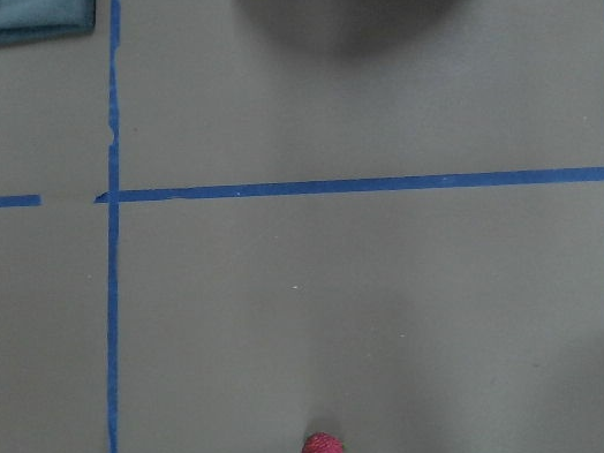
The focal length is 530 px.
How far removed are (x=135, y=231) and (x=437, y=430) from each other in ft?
0.956

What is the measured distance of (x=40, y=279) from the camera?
477 mm

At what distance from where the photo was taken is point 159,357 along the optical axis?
0.444 m

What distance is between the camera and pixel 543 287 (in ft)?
1.238

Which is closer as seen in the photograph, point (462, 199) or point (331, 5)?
point (462, 199)

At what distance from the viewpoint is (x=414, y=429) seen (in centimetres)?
39.1

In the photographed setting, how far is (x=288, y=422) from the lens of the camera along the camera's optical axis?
1.358 feet

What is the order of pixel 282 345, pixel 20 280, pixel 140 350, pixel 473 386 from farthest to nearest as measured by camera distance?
1. pixel 20 280
2. pixel 140 350
3. pixel 282 345
4. pixel 473 386

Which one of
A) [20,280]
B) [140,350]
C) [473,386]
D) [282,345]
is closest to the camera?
[473,386]

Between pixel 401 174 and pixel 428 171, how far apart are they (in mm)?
20

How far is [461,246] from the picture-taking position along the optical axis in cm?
39.3

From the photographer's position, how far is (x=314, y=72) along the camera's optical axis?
43.1cm

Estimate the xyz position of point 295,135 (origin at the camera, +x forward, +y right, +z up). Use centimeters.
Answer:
(43.0, -0.5, 7.3)

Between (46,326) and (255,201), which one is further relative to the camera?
(46,326)

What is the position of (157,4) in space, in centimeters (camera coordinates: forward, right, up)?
(46.9, -12.4, 19.1)

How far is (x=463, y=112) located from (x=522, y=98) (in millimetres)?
43

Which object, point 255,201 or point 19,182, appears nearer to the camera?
point 255,201

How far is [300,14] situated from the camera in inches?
17.21

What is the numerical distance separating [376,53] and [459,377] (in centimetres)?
25.6

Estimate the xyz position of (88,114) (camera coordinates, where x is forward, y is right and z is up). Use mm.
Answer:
(477, -186, 97)

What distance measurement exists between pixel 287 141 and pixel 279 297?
0.126 m

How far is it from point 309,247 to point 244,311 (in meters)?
0.074

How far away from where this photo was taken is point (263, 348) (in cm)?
42.3
